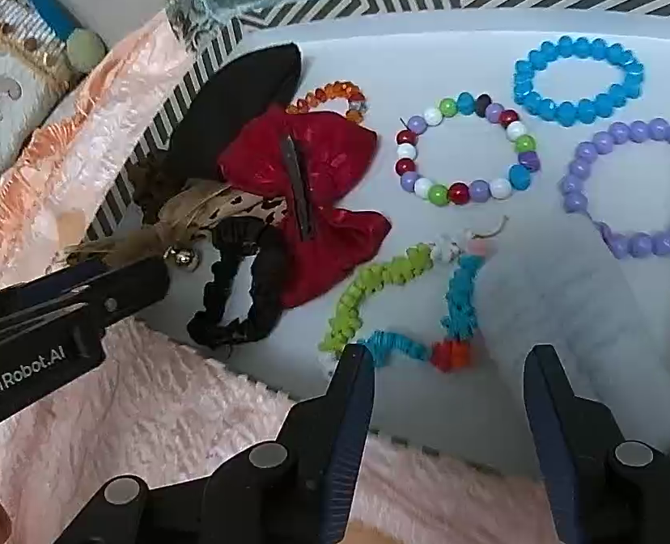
Input: Say the depth of point (350, 317).
Options: 8 in | 6 in | 4 in
Output: 8 in
Input: Say the depth of point (500, 449).
Options: 4 in | 9 in | 3 in | 6 in
Output: 6 in
Input: So how far away from us is point (190, 40) in this picture?
Options: 10 in | 16 in
Output: 16 in
Input: Q: distance between point (588, 471) and point (251, 195)?
Options: 9 in | 5 in
Output: 9 in
Input: Tell me the distance from the viewpoint to point (588, 471).
Options: 3 in | 12 in | 7 in | 4 in
Output: 3 in
Input: What depth would a depth sensor at the camera report for point (430, 145)?
Options: 3 in | 6 in | 9 in | 4 in
Output: 9 in
